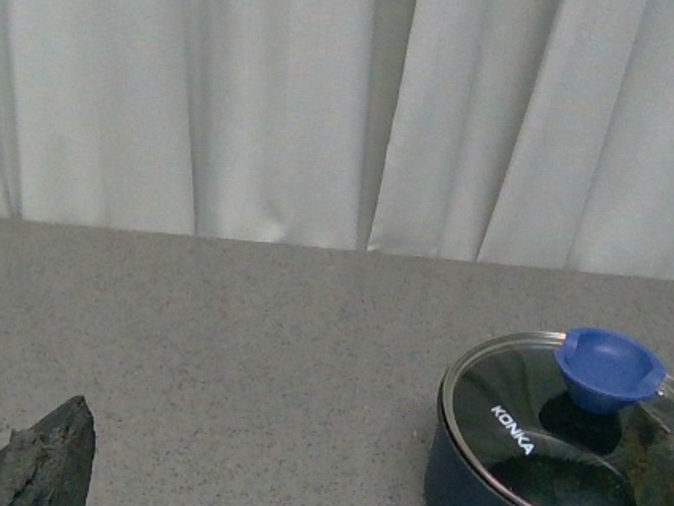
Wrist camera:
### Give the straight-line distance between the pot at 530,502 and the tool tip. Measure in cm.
Approximately 26.8 cm.

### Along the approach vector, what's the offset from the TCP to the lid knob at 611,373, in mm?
It's 216 mm.

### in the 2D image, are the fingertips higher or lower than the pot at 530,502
In the 2D image, the fingertips appear higher than the pot at 530,502.

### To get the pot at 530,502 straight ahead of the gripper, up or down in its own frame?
The gripper should go down.

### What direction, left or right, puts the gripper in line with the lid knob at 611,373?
Right, I think.

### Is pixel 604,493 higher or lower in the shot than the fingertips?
Pixel 604,493 is lower in the shot.

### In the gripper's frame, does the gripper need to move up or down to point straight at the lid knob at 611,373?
Move the gripper down.

